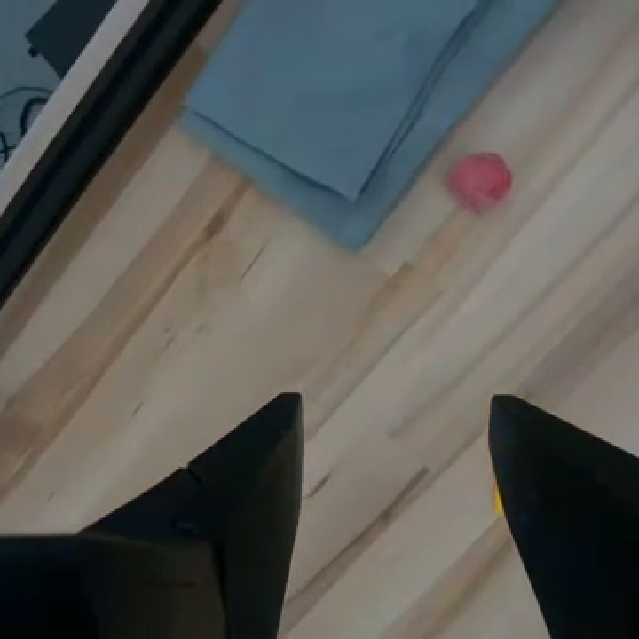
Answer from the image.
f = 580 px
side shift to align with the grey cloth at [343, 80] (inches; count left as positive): 0.5
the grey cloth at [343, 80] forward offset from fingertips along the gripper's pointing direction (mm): 202
